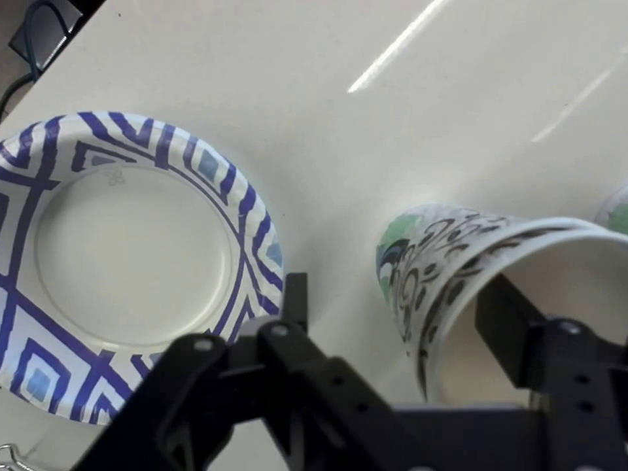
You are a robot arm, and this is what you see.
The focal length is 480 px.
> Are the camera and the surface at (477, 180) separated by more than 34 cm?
nope
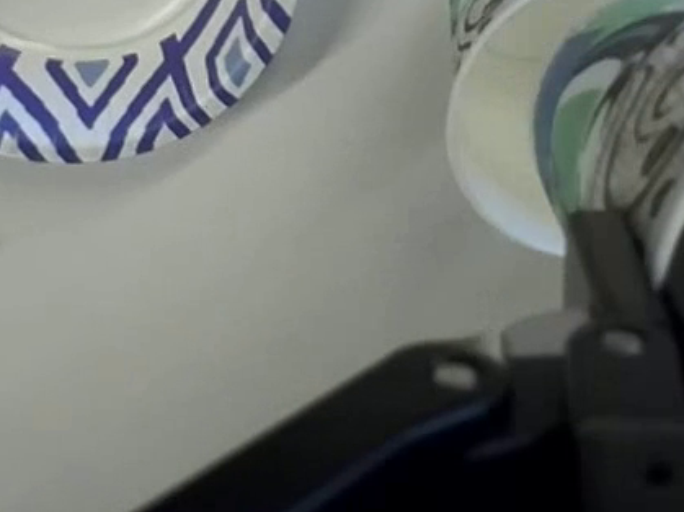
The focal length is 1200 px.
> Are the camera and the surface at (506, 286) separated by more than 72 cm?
nope
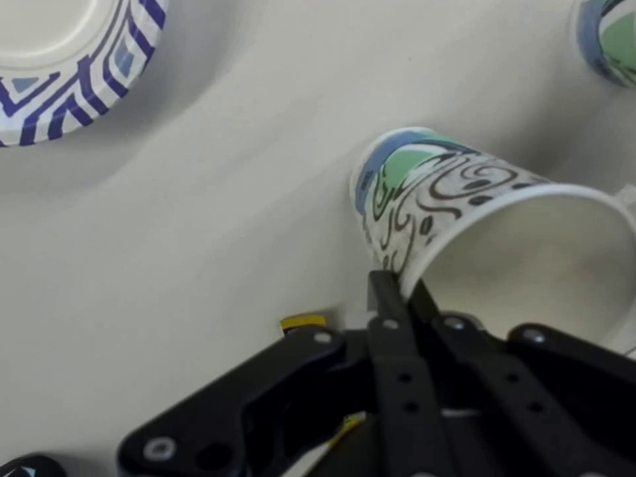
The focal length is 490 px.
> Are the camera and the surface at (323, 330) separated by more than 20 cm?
nope
